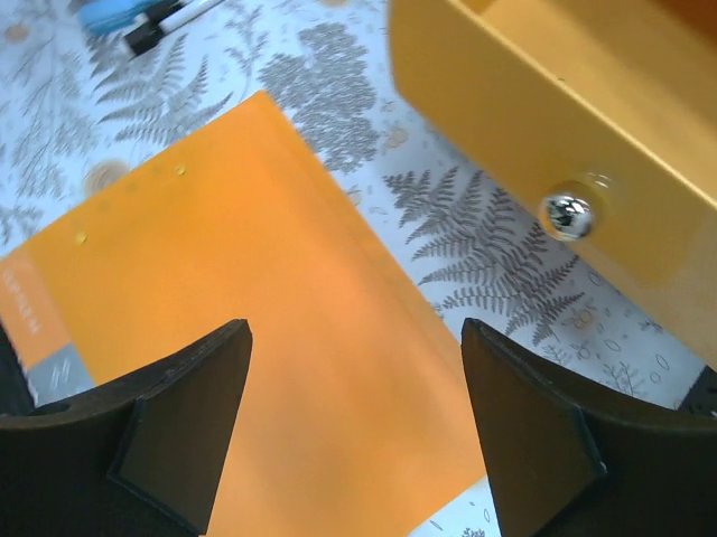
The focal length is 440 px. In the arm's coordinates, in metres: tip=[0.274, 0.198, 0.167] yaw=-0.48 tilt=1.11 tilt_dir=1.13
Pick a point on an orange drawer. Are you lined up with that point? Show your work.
Orange drawer: pixel (623, 103)
Going straight down, the gripper lands at: (373, 355)
Gap right in the image ≈ 0.127 m
Gap up in the image ≈ 0.116 m
Image right, in the arm's axes = (cos(yaw), sin(yaw)) = (cos(-0.48), sin(-0.48)) = (0.887, -0.462)
Image up, in the arm's axes = (-sin(yaw), cos(yaw)) = (0.462, 0.887)
Move = gap right × image right + gap up × image up = 0.127 × (0.887, -0.462) + 0.116 × (0.462, 0.887) = (0.166, 0.044) m
Target = tip + move = (0.274, 0.198) + (0.166, 0.044) = (0.440, 0.242) m
Distance to move = √(0.166² + 0.044²) = 0.172 m
Lined up (within 0.02 m)? 0.172 ≥ 0.02, so no
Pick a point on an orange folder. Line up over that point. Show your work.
Orange folder: pixel (354, 441)
Going straight down, the gripper lands at: (373, 355)
Gap right in the image ≈ -0.013 m
Gap up in the image ≈ -0.054 m
Image right, in the arm's axes = (cos(yaw), sin(yaw)) = (cos(-0.48), sin(-0.48)) = (0.887, -0.462)
Image up, in the arm's axes = (-sin(yaw), cos(yaw)) = (0.462, 0.887)
Move = gap right × image right + gap up × image up = -0.013 × (0.887, -0.462) + (-0.054) × (0.462, 0.887) = (-0.036, -0.042) m
Target = tip + move = (0.274, 0.198) + (-0.036, -0.042) = (0.238, 0.156) m
Distance to move = √((-0.036)² + (-0.042)²) = 0.055 m
Lined up before moving (within 0.02 m)? 0.055 ≥ 0.02, so no
